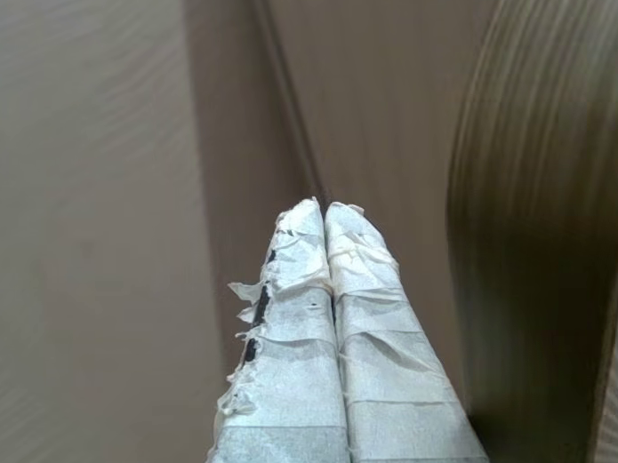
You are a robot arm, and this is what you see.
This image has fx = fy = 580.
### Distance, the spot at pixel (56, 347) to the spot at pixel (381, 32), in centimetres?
43.0

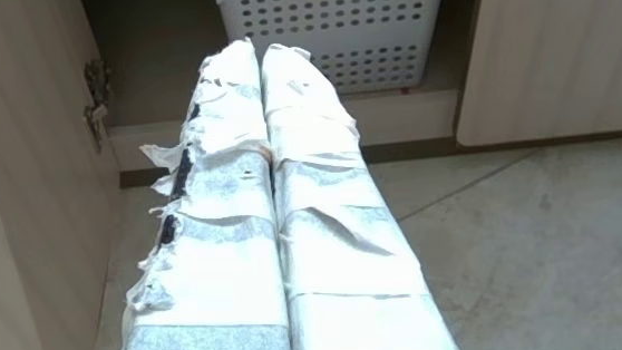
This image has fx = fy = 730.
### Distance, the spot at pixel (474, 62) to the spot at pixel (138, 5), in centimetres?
48.5

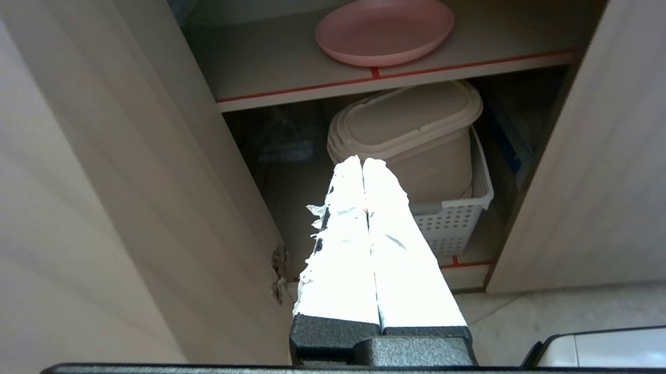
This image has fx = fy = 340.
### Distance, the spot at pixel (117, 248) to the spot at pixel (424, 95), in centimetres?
47.2

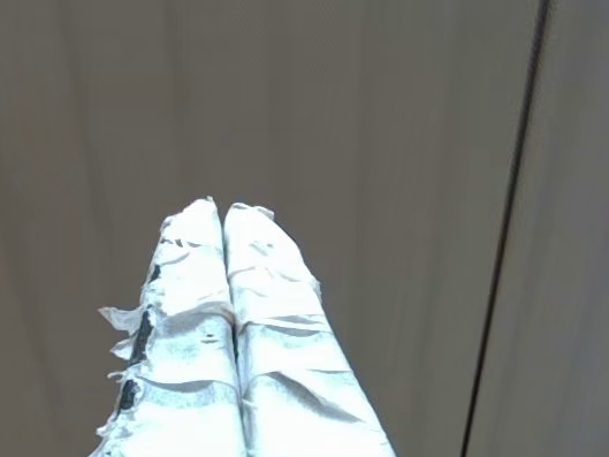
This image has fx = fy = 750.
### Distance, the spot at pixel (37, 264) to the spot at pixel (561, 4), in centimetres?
26.6

